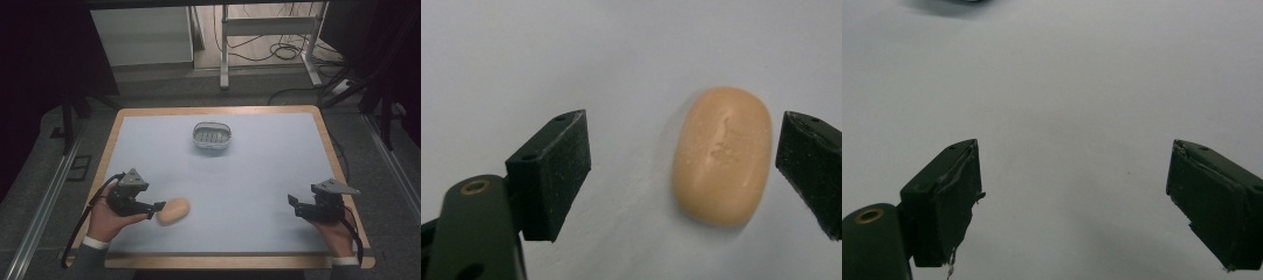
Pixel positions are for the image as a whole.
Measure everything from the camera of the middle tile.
Please tell me how long the soap at (x=724, y=156) is. Measure in centimeters. Reply in plain English.
Lengthwise, the soap at (x=724, y=156) comes in at around 8.9cm.
Quick one: is the soap at (x=724, y=156) under 10cm wide? Answer yes or no.
yes
the depth at the soap at (x=724, y=156), in centimeters? Reply in plain English.
The z-distance from the camera to the soap at (x=724, y=156) is 15.7cm.
